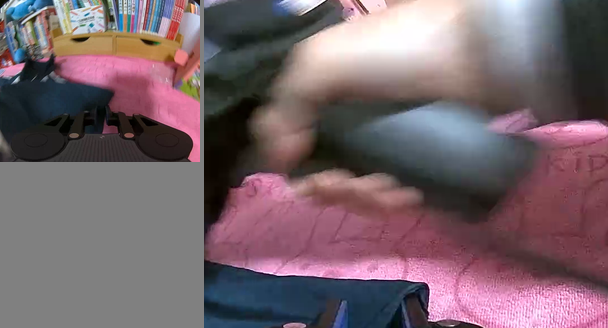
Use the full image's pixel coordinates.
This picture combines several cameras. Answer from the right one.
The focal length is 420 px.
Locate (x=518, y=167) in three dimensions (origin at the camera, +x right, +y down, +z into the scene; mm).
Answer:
(33, 0, 121)

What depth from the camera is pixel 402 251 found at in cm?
19.9

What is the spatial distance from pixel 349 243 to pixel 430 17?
0.442ft

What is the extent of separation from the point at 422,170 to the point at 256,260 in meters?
0.14

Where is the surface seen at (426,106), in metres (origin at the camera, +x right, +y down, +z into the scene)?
(0.006, -0.018, 0.127)

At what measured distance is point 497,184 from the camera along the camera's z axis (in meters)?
0.12

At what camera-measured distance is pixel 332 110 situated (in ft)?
0.43

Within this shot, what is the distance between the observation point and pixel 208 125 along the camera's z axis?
13.2 cm

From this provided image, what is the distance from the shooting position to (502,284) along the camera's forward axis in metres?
0.16

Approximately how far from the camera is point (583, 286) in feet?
0.49

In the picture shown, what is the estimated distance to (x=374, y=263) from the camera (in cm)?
19.7

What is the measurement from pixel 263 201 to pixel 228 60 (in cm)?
18.1

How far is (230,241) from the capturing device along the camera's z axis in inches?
10.02

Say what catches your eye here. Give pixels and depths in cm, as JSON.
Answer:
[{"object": "navy garment", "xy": [246, 311], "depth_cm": 16.5}, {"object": "pink blanket", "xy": [577, 322], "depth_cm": 13.8}]
